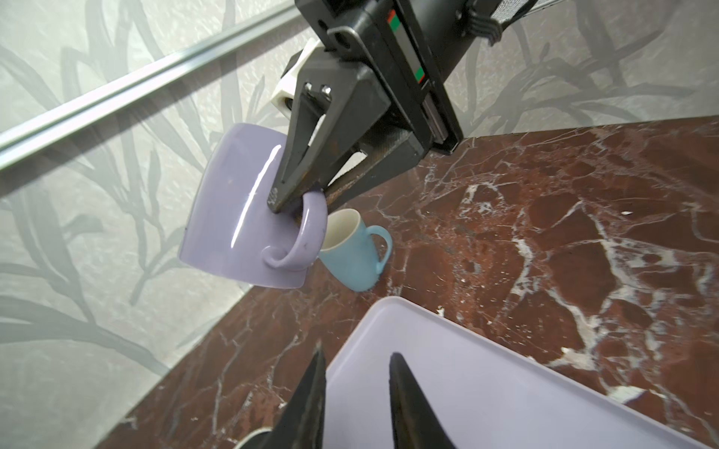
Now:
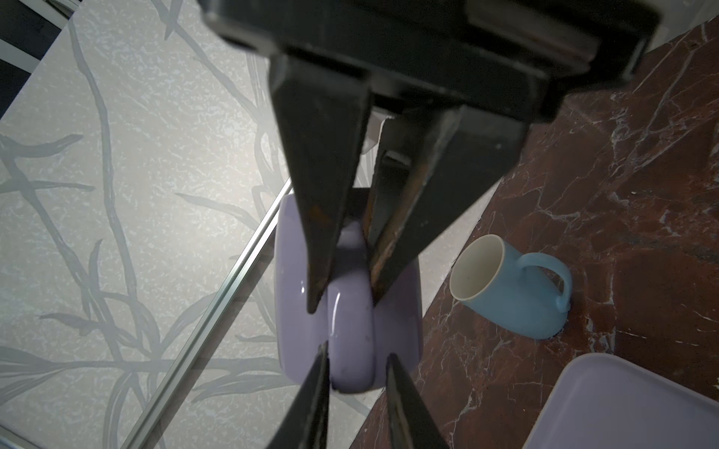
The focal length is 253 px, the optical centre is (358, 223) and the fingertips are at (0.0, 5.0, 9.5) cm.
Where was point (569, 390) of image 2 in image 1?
[372, 317]
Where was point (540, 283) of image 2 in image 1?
[372, 250]
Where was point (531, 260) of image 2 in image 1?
[374, 230]
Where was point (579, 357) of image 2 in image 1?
[381, 299]
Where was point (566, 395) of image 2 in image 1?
[368, 323]
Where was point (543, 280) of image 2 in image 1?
[374, 249]
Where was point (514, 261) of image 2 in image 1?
[364, 229]
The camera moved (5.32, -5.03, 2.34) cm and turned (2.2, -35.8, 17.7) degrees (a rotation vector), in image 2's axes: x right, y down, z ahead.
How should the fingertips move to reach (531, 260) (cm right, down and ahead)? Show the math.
In image 1: (374, 230)
Lens distortion: small
Without the rotation = (374, 230) rotated by (-2.2, 35.8, -17.7) degrees = (567, 207)
Parallax in y = 207 - 260 = -53 px
Pixels from centre = 207 - 223 = -16 px
Depth = (focal length · move down - pixels from centre · move ahead) / parallax = (253 · (-5.03) - (-16) · 2.34) / (-53) = (-1272.59 - (-37.44)) / (-53) = -1235.15 / (-53) = 23.3 cm
Right of the camera ≈ 16.0 cm
Down from the camera ≈ 3.2 cm
From the fingertips = (right, down, depth) - fingertips = (16.0, 3.2, 23.3) - (0.0, 5.0, 9.5) = (16.0, -1.8, 13.8) cm
Between the fingers? no
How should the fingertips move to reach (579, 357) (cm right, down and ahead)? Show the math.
In image 1: (381, 299)
Lens distortion: small
Without the rotation = (381, 299) rotated by (-2.2, 35.8, -17.7) degrees = (615, 294)
Parallax in y = 294 - 357 = -63 px
Pixels from centre = 294 - 223 = 71 px
Depth = (focal length · move down - pixels from centre · move ahead) / parallax = (253 · (-5.03) - 71 · 2.34) / (-63) = (-1272.59 - 166.14) / (-63) = -1438.73 / (-63) = 22.8 cm
Right of the camera ≈ 20.0 cm
Down from the camera ≈ 11.4 cm
From the fingertips = (right, down, depth) - fingertips = (20.0, 11.4, 22.8) - (0.0, 5.0, 9.5) = (20.0, 6.4, 13.3) cm
Between the fingers? no
